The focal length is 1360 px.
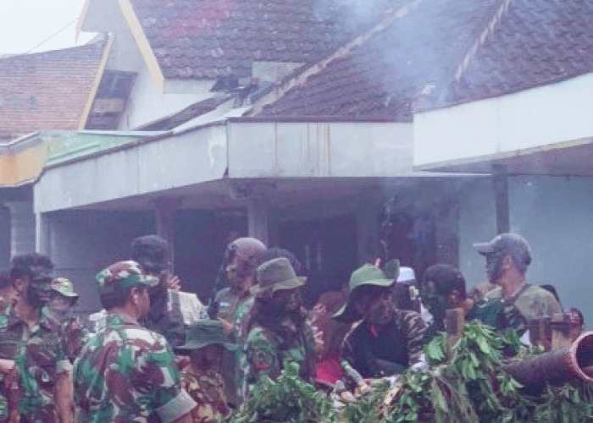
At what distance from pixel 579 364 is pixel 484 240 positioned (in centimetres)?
759

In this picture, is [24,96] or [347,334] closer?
[347,334]

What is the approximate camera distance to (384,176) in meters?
11.8

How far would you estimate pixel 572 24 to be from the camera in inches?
514

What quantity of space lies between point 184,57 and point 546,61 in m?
6.42

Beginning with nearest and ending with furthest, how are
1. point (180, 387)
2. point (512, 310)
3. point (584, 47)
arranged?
point (180, 387)
point (512, 310)
point (584, 47)

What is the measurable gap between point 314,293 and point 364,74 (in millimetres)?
2488

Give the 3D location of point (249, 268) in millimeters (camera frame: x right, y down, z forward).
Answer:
(-273, 332, 7895)

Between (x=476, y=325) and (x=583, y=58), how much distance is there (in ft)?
25.3

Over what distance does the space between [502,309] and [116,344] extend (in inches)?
93.9

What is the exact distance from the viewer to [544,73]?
12062mm

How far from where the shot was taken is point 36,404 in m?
7.11

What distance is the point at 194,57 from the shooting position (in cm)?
1748

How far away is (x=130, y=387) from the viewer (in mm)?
5562

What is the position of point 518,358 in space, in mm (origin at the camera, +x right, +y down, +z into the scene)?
(821, 545, 5039)

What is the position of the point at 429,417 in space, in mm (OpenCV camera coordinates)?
(481, 743, 4895)

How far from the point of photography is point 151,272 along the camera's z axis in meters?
7.78

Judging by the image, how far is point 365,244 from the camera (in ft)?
46.0

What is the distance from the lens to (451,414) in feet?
15.8

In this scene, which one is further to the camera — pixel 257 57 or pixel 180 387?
pixel 257 57

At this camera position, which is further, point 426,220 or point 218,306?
point 426,220

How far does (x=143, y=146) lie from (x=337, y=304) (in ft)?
12.7

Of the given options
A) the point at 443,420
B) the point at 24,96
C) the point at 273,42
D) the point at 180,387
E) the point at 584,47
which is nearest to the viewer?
the point at 443,420
